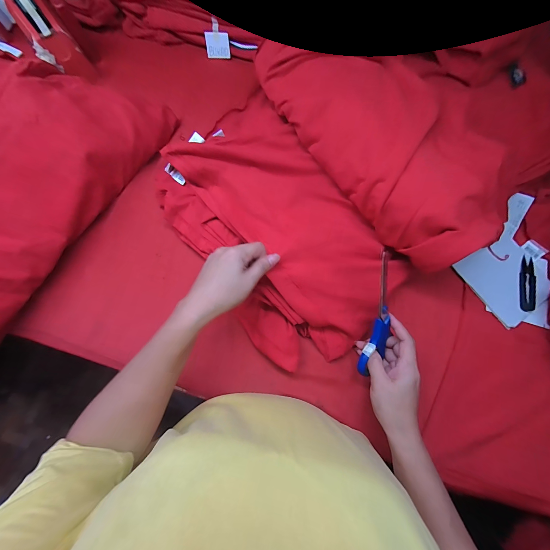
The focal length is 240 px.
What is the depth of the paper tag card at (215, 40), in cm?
52.5
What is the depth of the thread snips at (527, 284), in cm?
40.8
